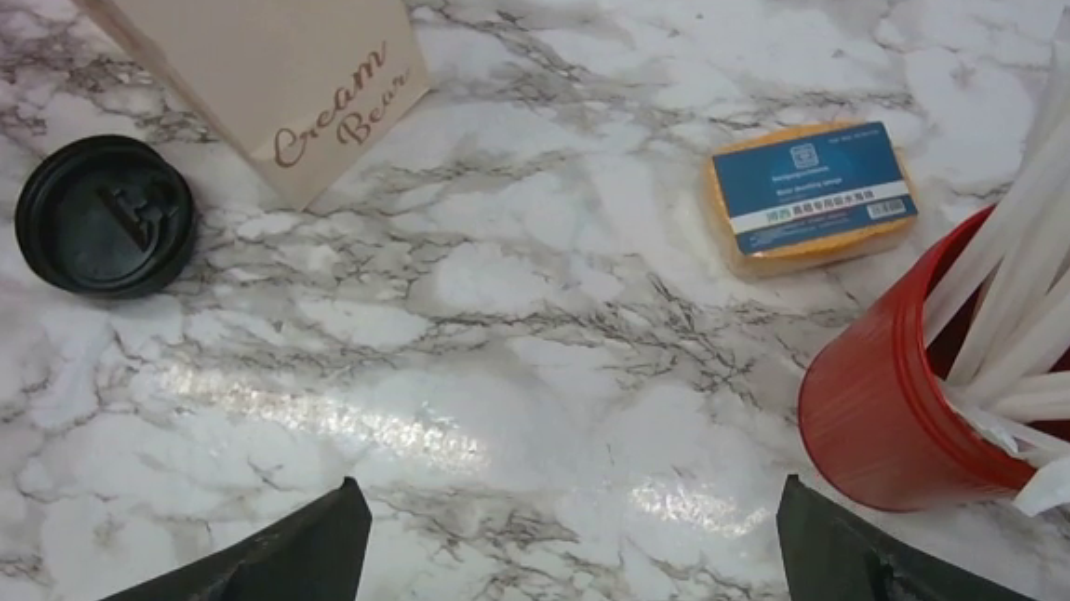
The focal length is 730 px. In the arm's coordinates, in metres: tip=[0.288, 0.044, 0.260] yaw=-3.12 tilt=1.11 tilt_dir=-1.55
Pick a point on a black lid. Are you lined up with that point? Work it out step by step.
Black lid: at (105, 213)
Going straight down, the gripper lands at: (591, 550)
Offset right in the image ≈ -0.275 m
Offset up in the image ≈ 0.190 m
Image right, in the arm's axes = (cos(yaw), sin(yaw)) = (cos(-3.12), sin(-3.12)) = (-1.000, -0.022)
Image up, in the arm's axes = (-sin(yaw), cos(yaw)) = (0.022, -1.000)
Move = offset right · image right + offset up · image up = -0.275 · (-1.000, -0.022) + 0.190 · (0.022, -1.000) = (0.279, -0.184) m
Target = tip + move = (0.288, 0.044) + (0.279, -0.184) = (0.567, -0.140) m
Length of the move = √(0.279² + (-0.184)²) = 0.334 m
Lined up (within 0.02 m)? 0.334 ≥ 0.02, so no
